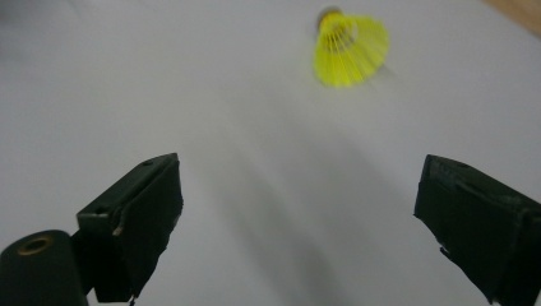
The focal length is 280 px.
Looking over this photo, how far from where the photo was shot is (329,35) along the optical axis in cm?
25.3

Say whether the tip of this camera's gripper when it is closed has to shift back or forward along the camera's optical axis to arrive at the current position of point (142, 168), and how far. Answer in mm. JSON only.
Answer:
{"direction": "back", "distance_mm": 31}

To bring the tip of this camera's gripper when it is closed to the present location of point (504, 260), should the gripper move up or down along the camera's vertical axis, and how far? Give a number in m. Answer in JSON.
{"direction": "down", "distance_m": 0.018}

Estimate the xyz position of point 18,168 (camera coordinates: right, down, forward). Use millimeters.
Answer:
(-204, 13, 224)

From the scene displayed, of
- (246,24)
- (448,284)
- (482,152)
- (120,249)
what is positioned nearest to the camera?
(120,249)

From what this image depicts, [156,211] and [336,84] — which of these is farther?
[336,84]

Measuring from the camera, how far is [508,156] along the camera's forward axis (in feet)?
0.741

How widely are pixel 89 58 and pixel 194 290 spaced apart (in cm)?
23.9

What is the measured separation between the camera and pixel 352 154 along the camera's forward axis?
22.7cm

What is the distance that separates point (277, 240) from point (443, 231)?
135 millimetres

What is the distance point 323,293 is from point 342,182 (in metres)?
0.081

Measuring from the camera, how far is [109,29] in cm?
28.4

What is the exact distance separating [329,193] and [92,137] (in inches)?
8.00

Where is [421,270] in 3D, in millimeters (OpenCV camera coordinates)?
(105, 82, 190)

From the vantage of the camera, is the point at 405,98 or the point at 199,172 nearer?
the point at 199,172

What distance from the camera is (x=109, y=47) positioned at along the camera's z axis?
27.4 cm

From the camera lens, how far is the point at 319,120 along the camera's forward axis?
0.241m

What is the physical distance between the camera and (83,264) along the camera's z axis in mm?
62

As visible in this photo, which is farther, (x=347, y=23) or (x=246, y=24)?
(x=246, y=24)

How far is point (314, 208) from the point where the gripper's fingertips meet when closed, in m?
0.106

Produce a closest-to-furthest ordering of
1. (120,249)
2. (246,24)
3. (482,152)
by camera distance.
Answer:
1. (120,249)
2. (482,152)
3. (246,24)

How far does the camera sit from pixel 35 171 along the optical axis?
0.730 ft

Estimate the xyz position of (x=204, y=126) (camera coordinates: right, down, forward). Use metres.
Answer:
(-0.056, -0.022, 0.238)

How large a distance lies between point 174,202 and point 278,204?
13.2 cm

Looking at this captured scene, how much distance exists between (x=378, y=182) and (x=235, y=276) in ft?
0.419

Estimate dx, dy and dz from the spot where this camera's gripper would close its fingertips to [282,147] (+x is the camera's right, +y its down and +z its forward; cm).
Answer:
(0.2, -1.1, 11.8)

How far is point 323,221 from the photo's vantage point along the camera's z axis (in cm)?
20.5
